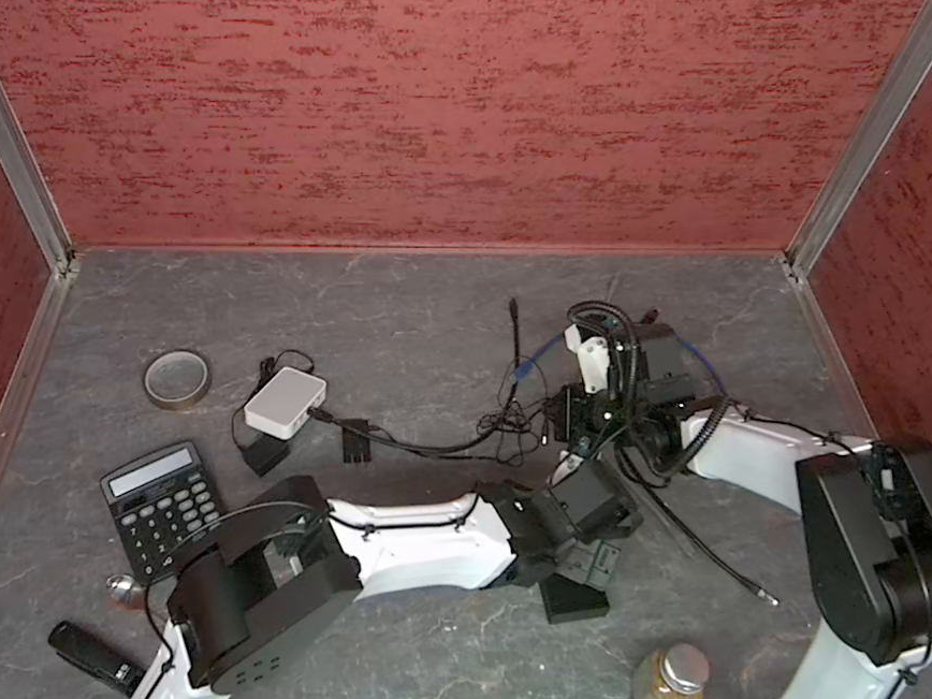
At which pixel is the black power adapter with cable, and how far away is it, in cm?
(261, 453), 98.6 cm
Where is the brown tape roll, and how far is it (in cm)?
(173, 379), 108.1 cm
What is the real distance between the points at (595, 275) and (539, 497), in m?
0.585
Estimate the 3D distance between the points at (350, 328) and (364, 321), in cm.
2.4
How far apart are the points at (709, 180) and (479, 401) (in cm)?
48.9
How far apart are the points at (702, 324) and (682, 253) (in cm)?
16.4
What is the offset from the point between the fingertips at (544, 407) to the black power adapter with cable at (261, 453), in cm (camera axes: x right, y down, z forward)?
-36.0, 5.8, -0.4
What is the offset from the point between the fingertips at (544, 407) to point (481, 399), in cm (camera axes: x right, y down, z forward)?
-7.1, -0.1, 8.6
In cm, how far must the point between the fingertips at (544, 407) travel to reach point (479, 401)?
11.5
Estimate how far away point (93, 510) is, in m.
0.953
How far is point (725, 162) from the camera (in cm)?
114.1
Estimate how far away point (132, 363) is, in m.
1.097
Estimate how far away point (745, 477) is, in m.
0.646
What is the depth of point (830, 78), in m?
1.040
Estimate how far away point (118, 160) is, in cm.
114.1
